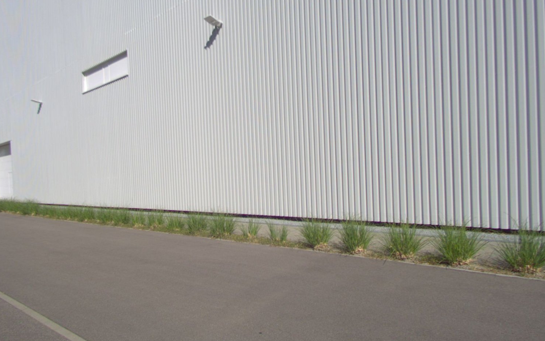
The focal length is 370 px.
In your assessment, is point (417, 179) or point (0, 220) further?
point (0, 220)

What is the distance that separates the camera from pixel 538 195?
6885 mm

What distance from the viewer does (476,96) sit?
24.3ft

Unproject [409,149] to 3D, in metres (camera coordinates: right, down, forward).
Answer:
(2.92, -0.44, 8.20)

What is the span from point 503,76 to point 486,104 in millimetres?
528

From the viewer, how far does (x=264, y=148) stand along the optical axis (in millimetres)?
10458

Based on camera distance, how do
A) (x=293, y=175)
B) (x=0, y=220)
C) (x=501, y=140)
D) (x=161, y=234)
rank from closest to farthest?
(x=501, y=140) < (x=161, y=234) < (x=293, y=175) < (x=0, y=220)

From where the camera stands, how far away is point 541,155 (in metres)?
6.84

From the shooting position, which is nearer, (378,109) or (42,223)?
(378,109)

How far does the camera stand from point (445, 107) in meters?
7.77

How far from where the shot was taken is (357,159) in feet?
28.8

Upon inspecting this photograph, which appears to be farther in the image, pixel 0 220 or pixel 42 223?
pixel 0 220

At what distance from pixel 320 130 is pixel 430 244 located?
4393 mm

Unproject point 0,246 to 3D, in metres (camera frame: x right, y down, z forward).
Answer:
(-6.99, 1.90, 8.73)

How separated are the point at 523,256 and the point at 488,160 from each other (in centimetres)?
282

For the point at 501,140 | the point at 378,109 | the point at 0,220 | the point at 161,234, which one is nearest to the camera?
the point at 501,140

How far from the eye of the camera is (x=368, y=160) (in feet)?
28.4

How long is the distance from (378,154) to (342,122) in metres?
1.15

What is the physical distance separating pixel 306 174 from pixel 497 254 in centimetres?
476

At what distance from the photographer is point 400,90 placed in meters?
8.26

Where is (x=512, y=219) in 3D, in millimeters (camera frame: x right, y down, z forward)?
(4362, 886, 7144)

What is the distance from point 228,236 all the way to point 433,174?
4.49 m

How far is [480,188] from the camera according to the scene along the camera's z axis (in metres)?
7.39
